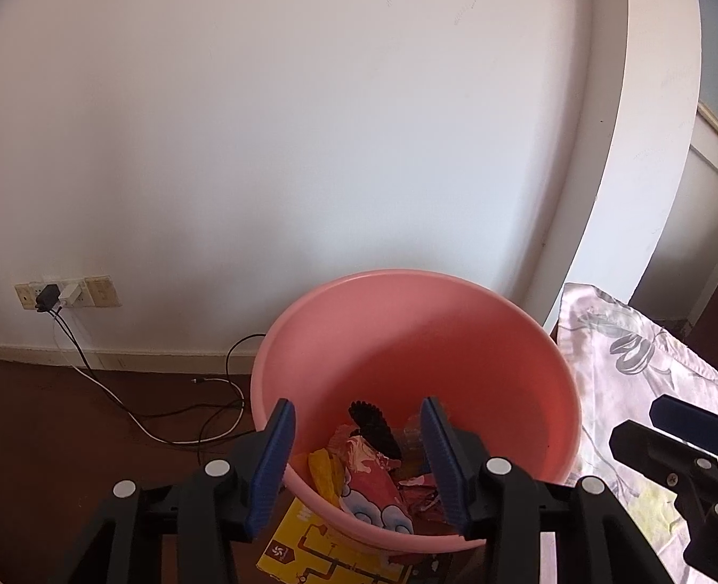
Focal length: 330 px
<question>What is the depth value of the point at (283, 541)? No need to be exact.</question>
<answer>0.28 meters</answer>
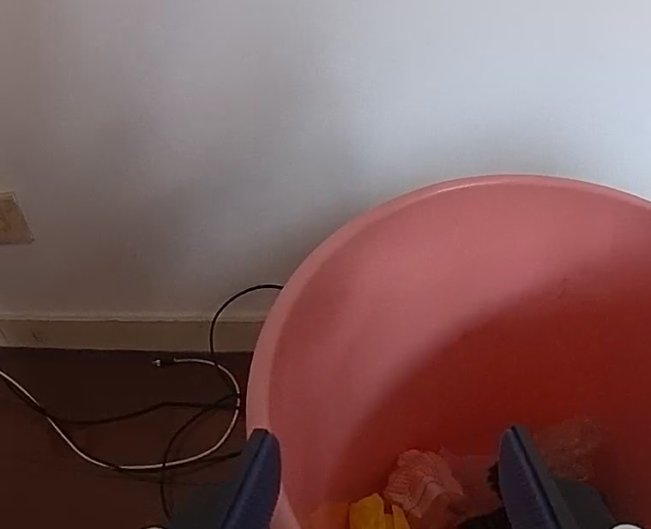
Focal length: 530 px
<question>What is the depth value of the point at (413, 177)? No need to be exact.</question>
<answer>0.61 meters</answer>
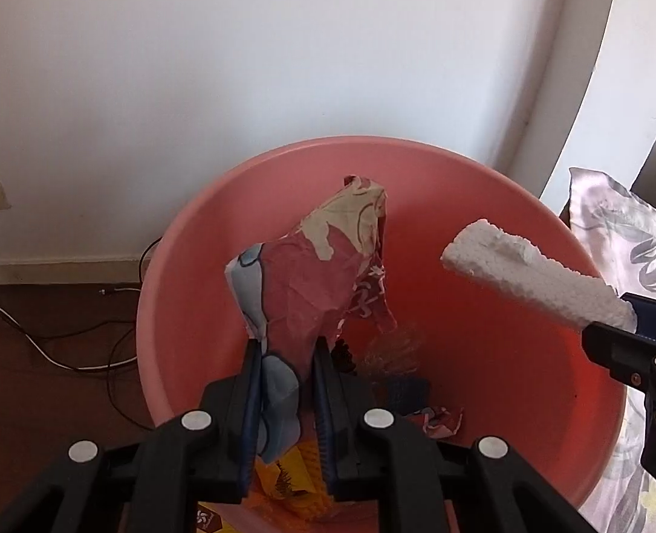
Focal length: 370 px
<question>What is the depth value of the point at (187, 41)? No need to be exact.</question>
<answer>0.41 meters</answer>
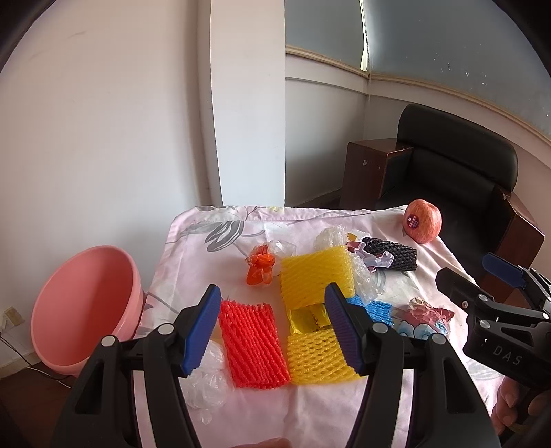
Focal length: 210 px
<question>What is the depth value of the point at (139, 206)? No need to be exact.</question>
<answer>0.58 meters</answer>
